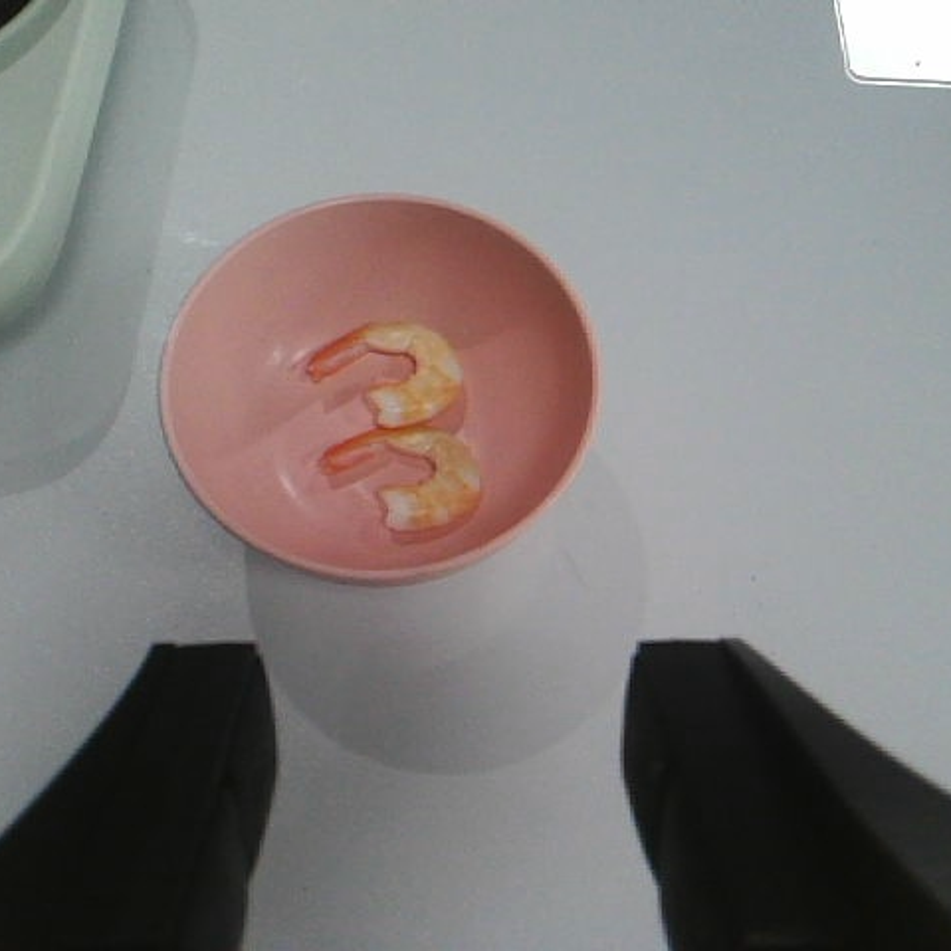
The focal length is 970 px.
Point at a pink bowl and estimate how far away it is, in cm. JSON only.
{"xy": [337, 266], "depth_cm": 34.0}
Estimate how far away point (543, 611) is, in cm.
33.0
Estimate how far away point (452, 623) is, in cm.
32.9
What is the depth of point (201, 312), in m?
0.313
